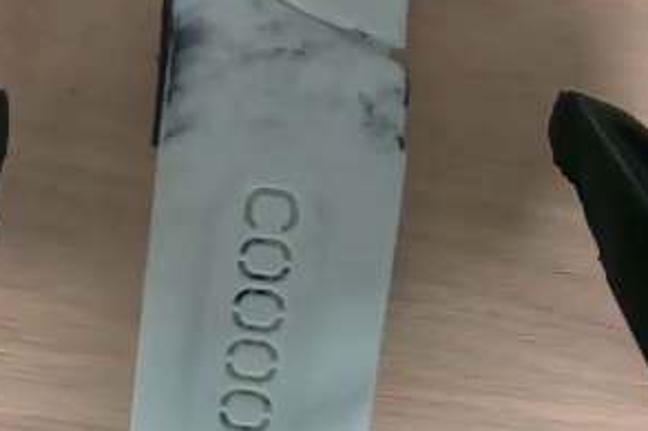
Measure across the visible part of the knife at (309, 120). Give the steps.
Physical size ~ 4.4 cm
Edge pixels: (157, 103), (403, 131)
Size in pixels = sqrt((403 - 157)**2 + (131 - 103)**2) = 248 px
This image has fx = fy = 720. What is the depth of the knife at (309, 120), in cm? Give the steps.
Distance = focal length * physical size / size in pixels = 720 * 4.4 / 248 = 12.8 cm
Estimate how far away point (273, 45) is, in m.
0.127
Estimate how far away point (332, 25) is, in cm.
12.9
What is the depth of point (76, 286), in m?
0.147
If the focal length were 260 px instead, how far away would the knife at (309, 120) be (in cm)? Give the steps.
Distance = focal length * physical size / size in pixels = 260 * 4.4 / 248 = 4.6 cm
